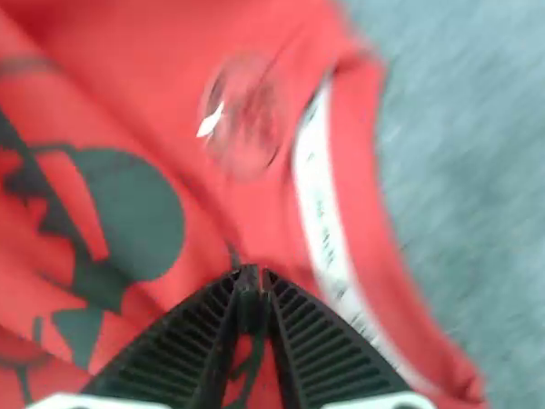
nearer to lens (the surface at (524, 373) / the surface at (242, 23))	The surface at (242, 23).
depth at the surface at (410, 225)	131 mm.
distance from camera to the surface at (94, 83)	122 mm.
the surface at (267, 81) camera depth	121 mm.
distance camera to the surface at (527, 192)	133 mm.
the surface at (524, 373) to the surface at (267, 81) straight line	135 mm.
Distance (the surface at (242, 23), the surface at (410, 225))	81 mm.
the surface at (94, 83)–the surface at (527, 192) distance	140 mm.
